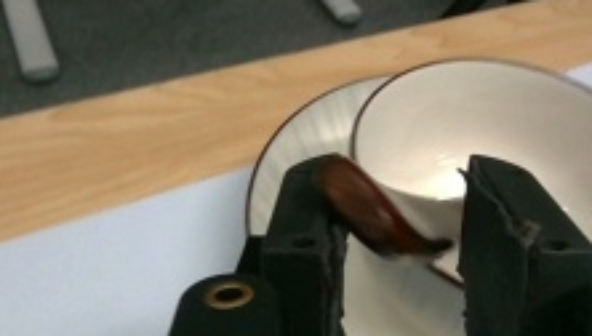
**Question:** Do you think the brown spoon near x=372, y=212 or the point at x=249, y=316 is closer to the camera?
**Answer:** The point at x=249, y=316 sits closer.

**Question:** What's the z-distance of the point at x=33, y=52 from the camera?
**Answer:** 129.5 cm from the camera.

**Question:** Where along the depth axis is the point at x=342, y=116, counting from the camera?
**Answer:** Around 25.8 cm.

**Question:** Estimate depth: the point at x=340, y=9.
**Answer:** About 153.4 cm from the camera.

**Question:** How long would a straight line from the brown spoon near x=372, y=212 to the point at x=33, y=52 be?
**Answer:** Roughly 135.5 cm.

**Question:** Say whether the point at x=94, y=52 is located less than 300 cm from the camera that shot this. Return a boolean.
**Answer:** true

